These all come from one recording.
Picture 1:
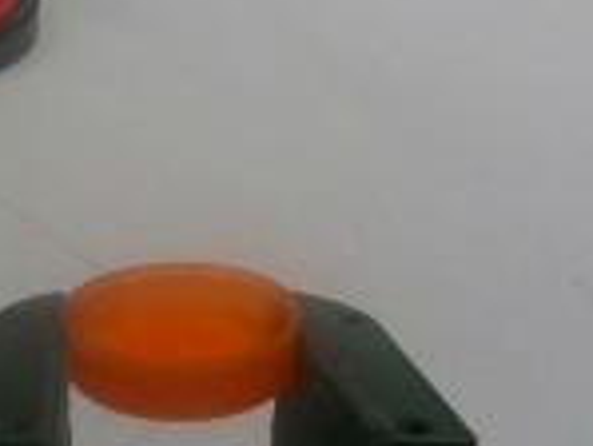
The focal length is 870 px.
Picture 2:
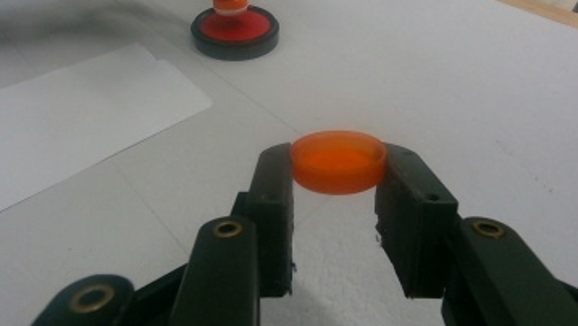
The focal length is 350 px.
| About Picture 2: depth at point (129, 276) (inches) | 6.0 |
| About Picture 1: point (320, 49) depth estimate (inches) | 12.1 |
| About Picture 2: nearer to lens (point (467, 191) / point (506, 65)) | point (467, 191) |
